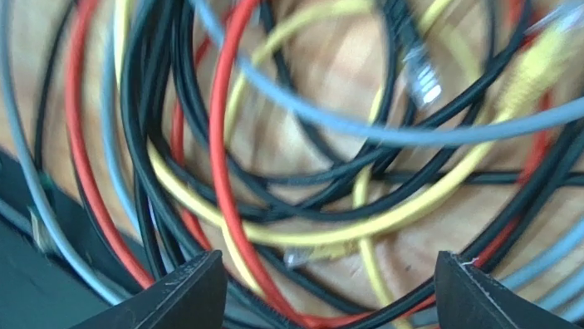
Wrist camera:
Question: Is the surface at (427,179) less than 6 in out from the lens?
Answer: no

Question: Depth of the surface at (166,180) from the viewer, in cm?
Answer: about 24.2 cm

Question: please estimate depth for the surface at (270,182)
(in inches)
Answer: about 9.3 in

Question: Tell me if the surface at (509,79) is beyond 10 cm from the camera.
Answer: yes

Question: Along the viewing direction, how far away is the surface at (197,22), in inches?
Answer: about 10.1 in

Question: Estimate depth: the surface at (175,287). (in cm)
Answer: about 11.3 cm

